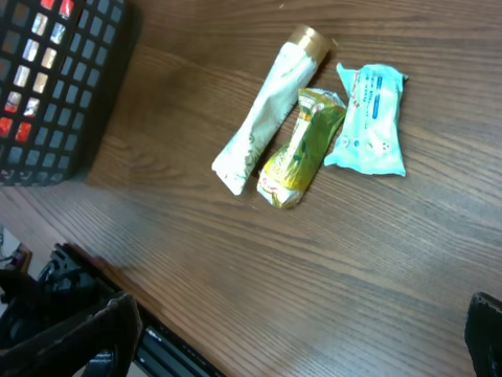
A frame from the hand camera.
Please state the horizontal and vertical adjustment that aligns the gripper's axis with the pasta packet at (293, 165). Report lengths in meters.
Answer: Move the gripper 0.009 meters left and 0.062 meters down.
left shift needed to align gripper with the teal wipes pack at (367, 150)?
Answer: No.
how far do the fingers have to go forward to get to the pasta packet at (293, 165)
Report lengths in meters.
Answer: Around 0.274 meters to go.
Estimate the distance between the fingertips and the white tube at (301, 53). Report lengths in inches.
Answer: 14.0 inches in a straight line.
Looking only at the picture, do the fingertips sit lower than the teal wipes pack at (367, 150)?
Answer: Yes.
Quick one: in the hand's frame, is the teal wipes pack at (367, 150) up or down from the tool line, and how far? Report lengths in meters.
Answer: It's 0.043 meters down.
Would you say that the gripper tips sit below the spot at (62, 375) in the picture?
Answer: No.
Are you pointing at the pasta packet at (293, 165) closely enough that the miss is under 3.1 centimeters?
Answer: No.
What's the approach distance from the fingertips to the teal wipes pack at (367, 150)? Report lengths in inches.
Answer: Around 10.7 inches to go.
